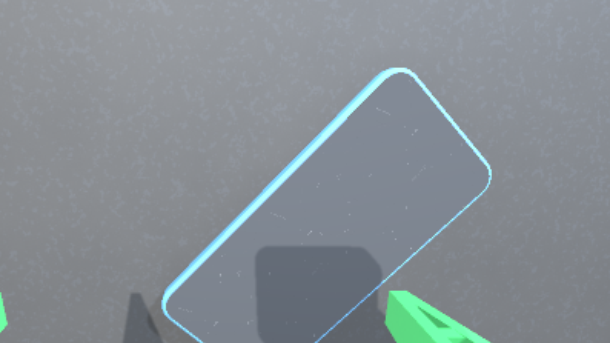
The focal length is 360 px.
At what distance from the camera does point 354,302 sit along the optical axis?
178 mm

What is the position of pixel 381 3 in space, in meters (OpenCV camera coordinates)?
(0.029, -0.068, 0.164)

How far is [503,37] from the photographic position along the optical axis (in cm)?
18.1

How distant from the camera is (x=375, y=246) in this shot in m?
0.175

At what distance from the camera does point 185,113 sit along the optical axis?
0.489ft

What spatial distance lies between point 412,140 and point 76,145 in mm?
145

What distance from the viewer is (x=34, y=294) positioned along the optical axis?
144 mm

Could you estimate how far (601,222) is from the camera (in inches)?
8.45

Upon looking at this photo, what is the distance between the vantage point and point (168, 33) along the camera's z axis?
5.59 inches

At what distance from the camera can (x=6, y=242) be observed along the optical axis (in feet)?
0.449

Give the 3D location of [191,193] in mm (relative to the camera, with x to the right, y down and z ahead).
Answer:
(-52, 10, 156)

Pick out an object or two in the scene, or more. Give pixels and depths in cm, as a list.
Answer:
- phone (329,228): 16.8 cm
